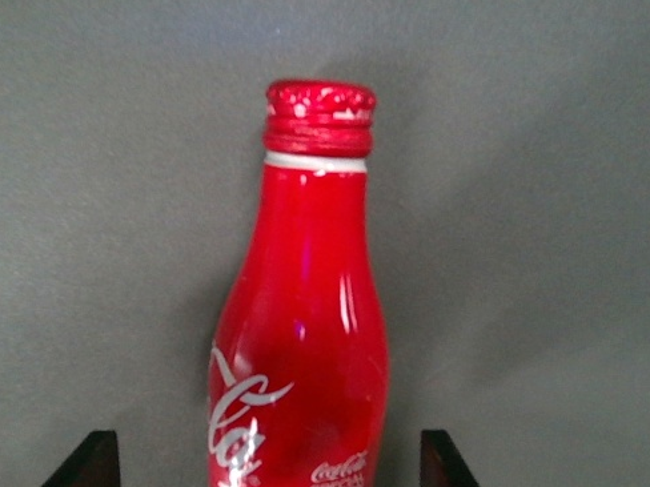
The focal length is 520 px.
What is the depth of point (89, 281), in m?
0.16
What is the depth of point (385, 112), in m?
0.15
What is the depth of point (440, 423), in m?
0.18
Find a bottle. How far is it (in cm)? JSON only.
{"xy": [297, 375], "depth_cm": 12.0}
